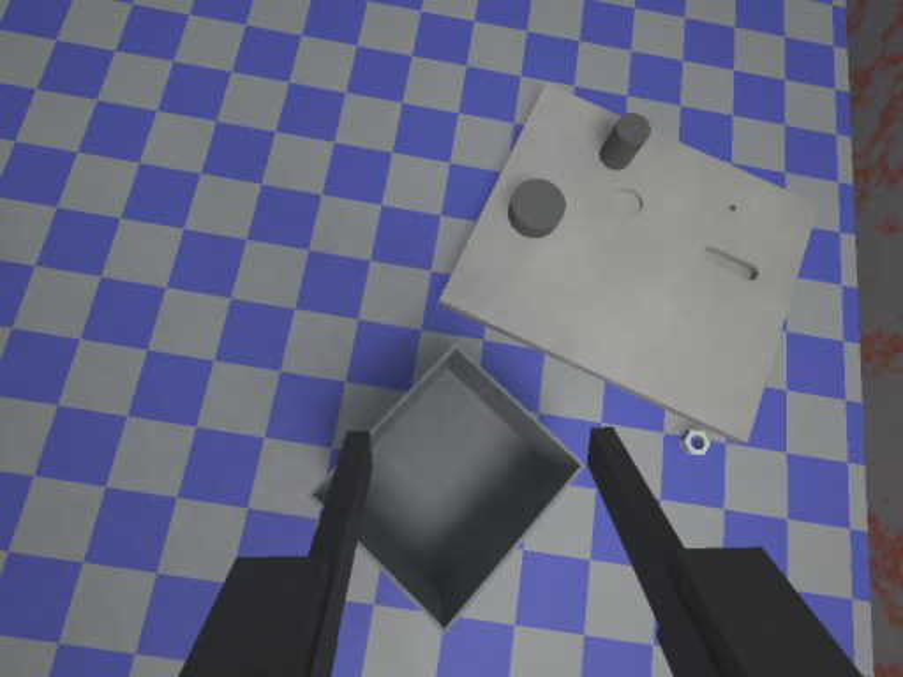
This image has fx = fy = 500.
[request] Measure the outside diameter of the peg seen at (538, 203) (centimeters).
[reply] 3.2
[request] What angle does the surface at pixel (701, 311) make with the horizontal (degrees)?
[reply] 0
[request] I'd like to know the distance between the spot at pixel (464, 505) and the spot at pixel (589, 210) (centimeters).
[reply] 18.8
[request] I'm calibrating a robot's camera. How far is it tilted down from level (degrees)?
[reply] 76
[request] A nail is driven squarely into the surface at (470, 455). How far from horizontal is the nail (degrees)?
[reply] 90
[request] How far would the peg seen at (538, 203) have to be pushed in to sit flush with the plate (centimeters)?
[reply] 1.3
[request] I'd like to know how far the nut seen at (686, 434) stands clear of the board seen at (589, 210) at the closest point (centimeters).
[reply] 0.4
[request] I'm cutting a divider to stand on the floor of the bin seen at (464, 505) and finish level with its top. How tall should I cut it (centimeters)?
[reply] 5.7
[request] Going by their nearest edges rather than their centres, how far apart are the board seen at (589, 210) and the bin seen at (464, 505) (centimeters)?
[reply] 3.0
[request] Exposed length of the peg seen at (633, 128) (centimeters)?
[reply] 2.7
